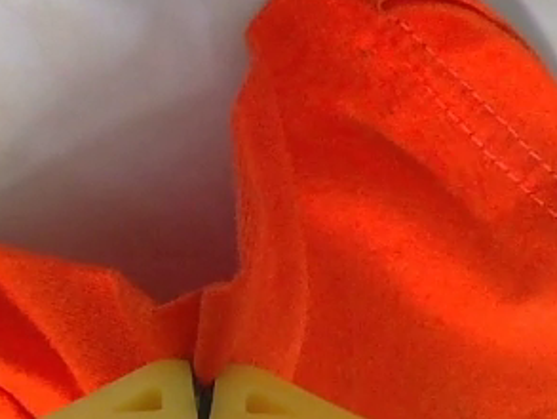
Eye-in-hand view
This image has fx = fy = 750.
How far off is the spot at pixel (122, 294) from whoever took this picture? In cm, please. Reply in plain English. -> It's roughly 12.5 cm from the lens.
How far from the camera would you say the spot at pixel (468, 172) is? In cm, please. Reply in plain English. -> Around 13.5 cm.
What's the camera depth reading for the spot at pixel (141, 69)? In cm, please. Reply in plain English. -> 13.5 cm or so.
